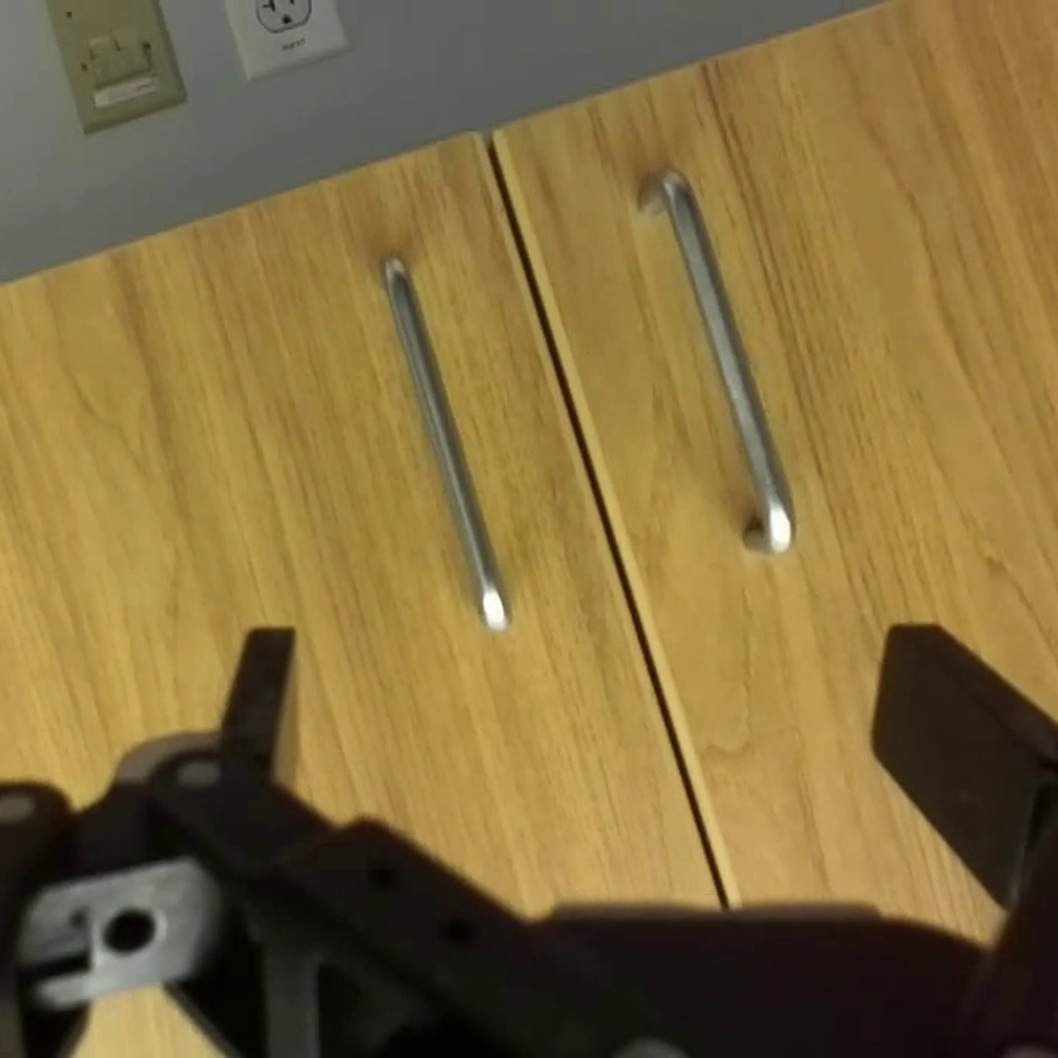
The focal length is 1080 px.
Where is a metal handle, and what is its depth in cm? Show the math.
Pixel: (669, 193)
Opposite edges: (662, 174), (779, 553)
Apparent size = sqrt((779 - 662)^2 + (553 - 174)^2) = 397 px
Actual size ≈ 10.5 cm
Distance = focal length * actual size / apparent size = 1080 * 10.5 / 397 = 28.6 cm
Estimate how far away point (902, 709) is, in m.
0.152
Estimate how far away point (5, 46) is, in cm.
65.5
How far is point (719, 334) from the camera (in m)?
0.280
